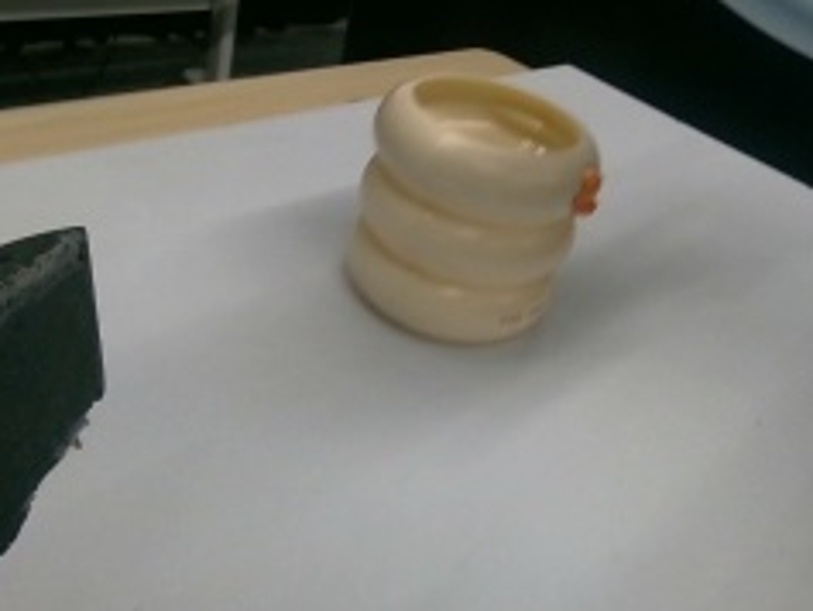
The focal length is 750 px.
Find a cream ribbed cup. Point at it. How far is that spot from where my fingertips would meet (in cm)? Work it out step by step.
Where the fingertips would meet: pixel (457, 255), depth: about 11.4 cm
Cream ribbed cup: pixel (468, 211), depth: about 30.6 cm
Forward = object depth - fingertip depth = 30.6 - 11.4 = 19.2 cm
Right of the fingertips: about 2.0 cm
Down from the fingertips: about -0.5 cm
Straight-line distance = sqrt(forward^2 + right^2 + down^2) = sqrt(19.2^2 + 2.0^2 + (-0.5)^2) = 19.3 cm
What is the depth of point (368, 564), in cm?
24.5
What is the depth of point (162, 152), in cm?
43.5
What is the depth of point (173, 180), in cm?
41.2
